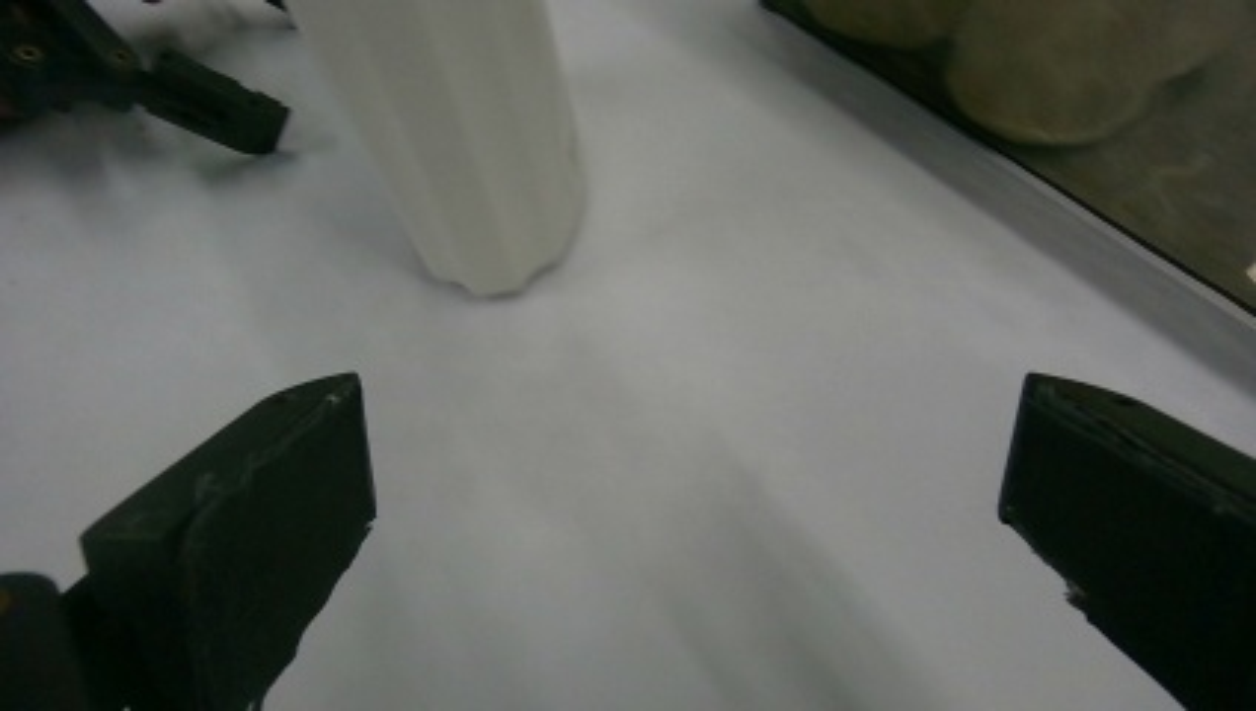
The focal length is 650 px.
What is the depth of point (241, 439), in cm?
7.0
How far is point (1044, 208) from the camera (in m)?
0.190
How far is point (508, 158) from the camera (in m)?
0.160
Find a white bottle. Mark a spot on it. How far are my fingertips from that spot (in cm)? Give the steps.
Where the fingertips would meet: at (677, 392), depth ≈ 11.2 cm
White bottle: at (442, 72), depth ≈ 13.7 cm
Forward = object depth - fingertip depth = 13.7 - 11.2 = 2.5 cm
Right of the fingertips ≈ -4.8 cm
Down from the fingertips ≈ -6.7 cm
Distance = √(forward² + right² + down²) = √(2.5² + (-4.8)² + (-6.7)²) = 8.6 cm
